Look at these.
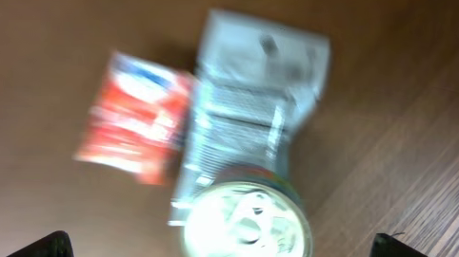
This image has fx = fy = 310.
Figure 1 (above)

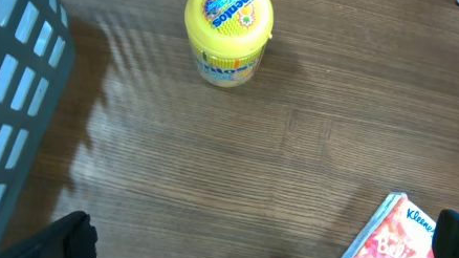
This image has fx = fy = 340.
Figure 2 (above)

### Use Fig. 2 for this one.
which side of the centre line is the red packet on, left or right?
Right.

